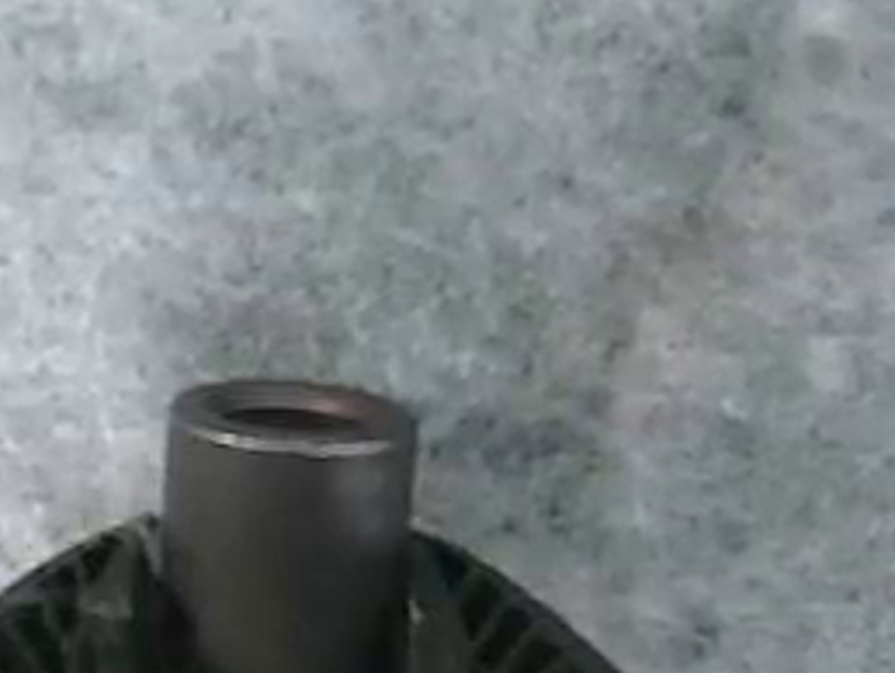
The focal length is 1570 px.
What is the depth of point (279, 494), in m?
0.112
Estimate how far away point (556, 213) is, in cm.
12.7
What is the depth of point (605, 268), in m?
0.128
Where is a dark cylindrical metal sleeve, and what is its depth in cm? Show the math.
Position in the image: (286, 470)
Edges: (184, 631), (381, 647)
Span in pixels = sqrt((381 - 184)**2 + (647 - 631)**2) = 198 px
Physical span ~ 1.5 cm
Depth = focal length * physical span / span in pixels = 1570 * 1.5 / 198 = 11.9 cm
